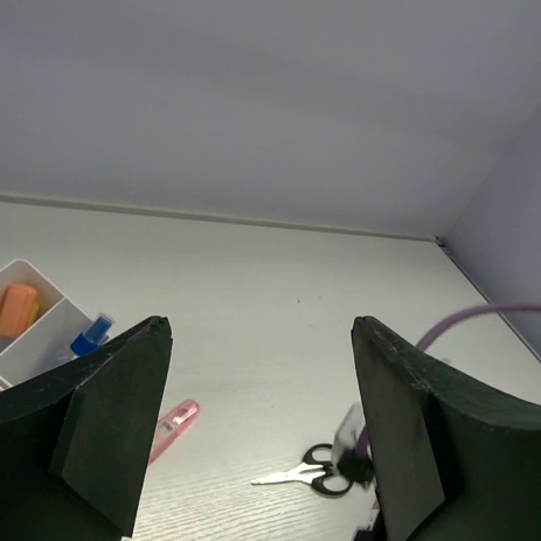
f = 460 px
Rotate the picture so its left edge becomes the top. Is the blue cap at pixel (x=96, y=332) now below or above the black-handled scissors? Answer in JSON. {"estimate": "above"}
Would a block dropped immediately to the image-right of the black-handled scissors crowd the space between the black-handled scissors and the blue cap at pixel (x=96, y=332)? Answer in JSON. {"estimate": "no"}
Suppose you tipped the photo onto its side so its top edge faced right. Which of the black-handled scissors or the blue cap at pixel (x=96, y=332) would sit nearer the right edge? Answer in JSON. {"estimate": "the blue cap"}
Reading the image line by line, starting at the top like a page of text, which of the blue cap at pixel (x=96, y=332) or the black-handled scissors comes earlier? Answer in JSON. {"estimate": "the blue cap"}
